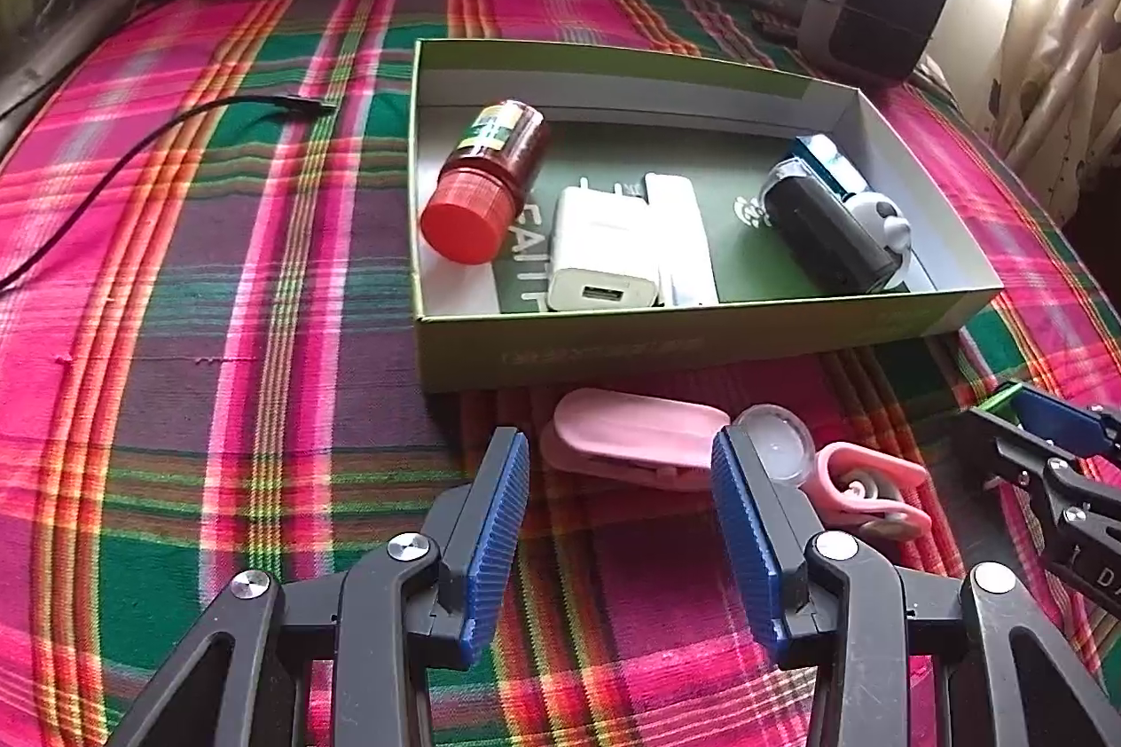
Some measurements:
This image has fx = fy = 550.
<question>Suppose the picture is rotated 270 degrees clockwise. Is the plaid cloth at pixel (201, 426) then in the top or bottom half?</question>
<answer>bottom</answer>
<question>Should a rope on the plaid cloth at pixel (201, 426) be pulled leftwards to centre it in the frame?</question>
<answer>no</answer>
